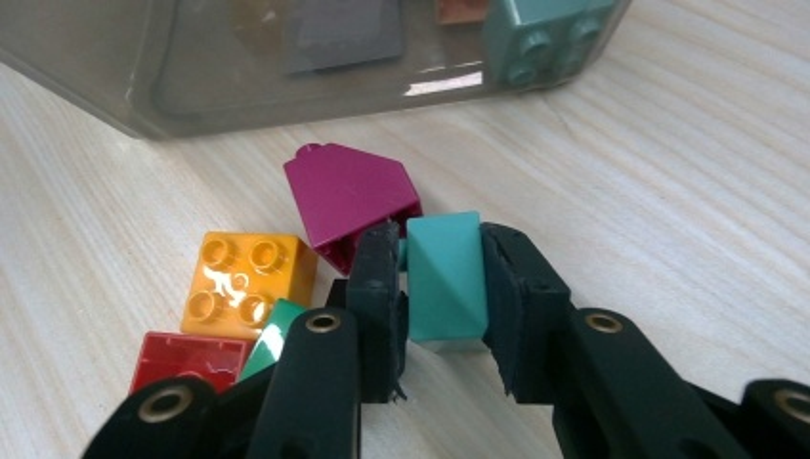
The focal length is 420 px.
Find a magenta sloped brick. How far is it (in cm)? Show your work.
Position in the image: (350, 196)
Edge pixels: (304, 224), (396, 161)
Span in the image = sqrt((396 - 304)^2 + (224 - 161)^2) = 112 px
Physical span: about 3.0 cm
Distance from the camera = focal length * physical span / span in the image = 420 * 3.0 / 112 = 11.2 cm
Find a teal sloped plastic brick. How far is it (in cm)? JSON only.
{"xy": [446, 278], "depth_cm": 9.3}
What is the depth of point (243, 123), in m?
0.160
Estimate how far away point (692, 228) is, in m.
0.129
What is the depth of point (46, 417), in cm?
13.6
